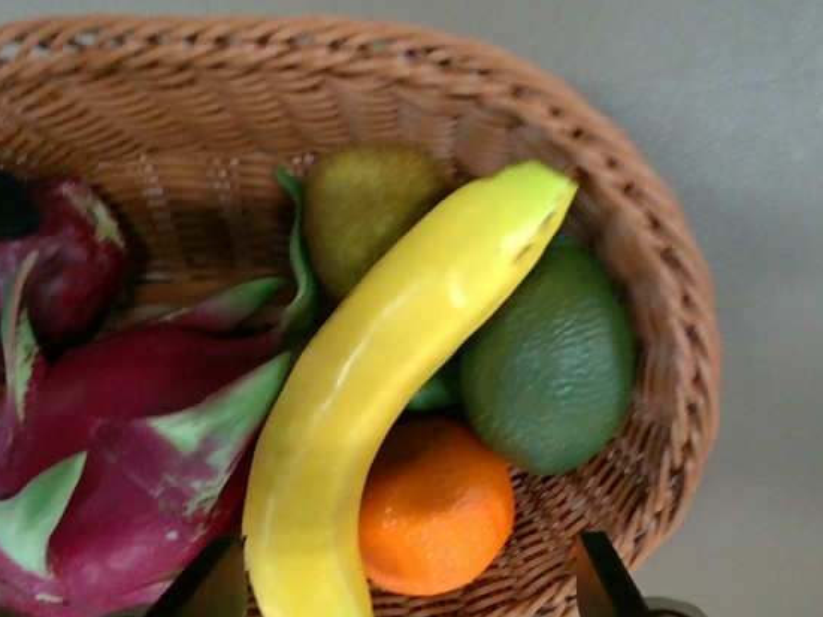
Question: If the banana located at <378, 422> were nudged slightly leftward in the image, would it get farther sideways from the dragon fruit located at <117, 453>?
[A] no
[B] yes
Answer: [A] no

Question: In the camera view, does sliding the banana located at <378, 422> away from the dragon fruit located at <117, 453> mean moving it right or left?
[A] right
[B] left
Answer: [A] right

